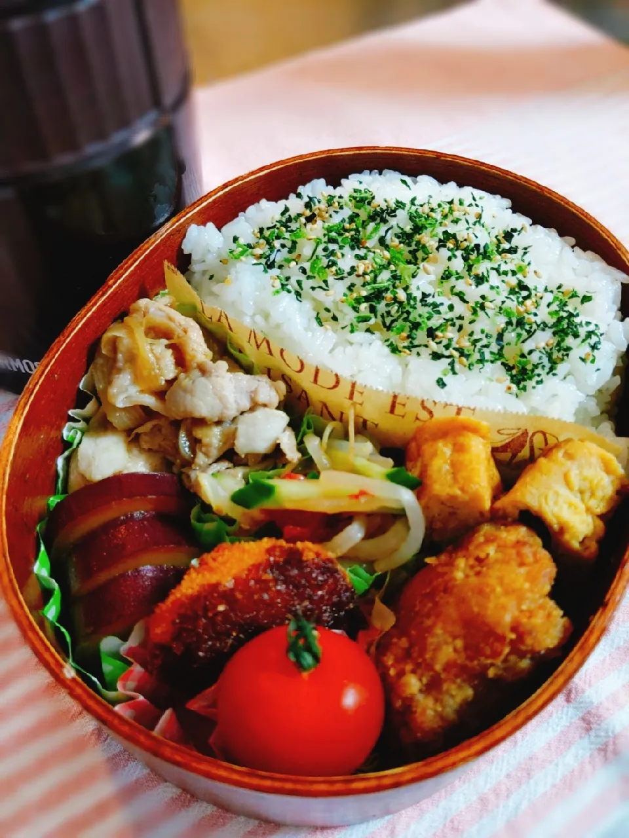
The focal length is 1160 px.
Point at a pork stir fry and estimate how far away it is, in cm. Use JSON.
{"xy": [174, 403], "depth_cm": 25.2}
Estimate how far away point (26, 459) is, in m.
0.252
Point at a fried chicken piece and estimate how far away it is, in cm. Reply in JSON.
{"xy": [469, 629], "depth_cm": 22.8}
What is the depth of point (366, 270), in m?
0.290
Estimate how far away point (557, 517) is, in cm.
23.8
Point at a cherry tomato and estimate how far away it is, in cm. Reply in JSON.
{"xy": [299, 706], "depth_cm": 21.7}
